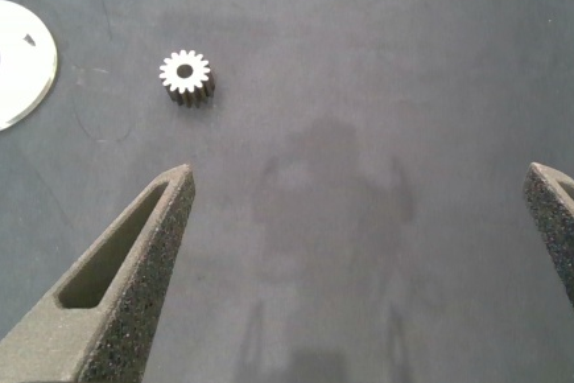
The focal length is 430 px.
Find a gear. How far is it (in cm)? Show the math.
Position in the image: (186, 75)
Edges: (173, 55), (204, 101)
Span in pixels = √((204 − 173)² + (101 − 55)²) = 55 px
Real span ≈ 4.6 cm
Depth = focal length × real span ÷ span in pixels = 430 × 4.6 ÷ 55 = 36.0 cm
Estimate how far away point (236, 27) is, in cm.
41.1
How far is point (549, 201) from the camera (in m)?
0.111
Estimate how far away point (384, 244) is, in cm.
35.9
